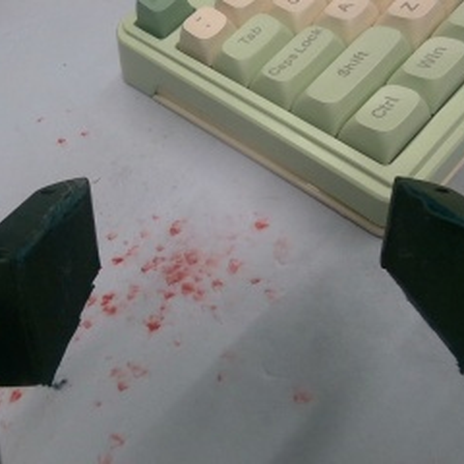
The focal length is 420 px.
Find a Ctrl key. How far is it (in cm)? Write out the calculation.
Pixel: (391, 118)
Opposite edges: (361, 150), (414, 91)
Size in pixels = √((414 - 361)² + (150 - 91)²) = 79 px
Actual size ≈ 2.3 cm
Distance from the camera = focal length × actual size / size in pixels = 420 × 2.3 / 79 = 12.2 cm
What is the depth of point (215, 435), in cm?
12.0
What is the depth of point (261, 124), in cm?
14.0
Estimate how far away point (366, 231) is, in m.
0.137
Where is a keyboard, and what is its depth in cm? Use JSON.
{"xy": [356, 91], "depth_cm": 12.8}
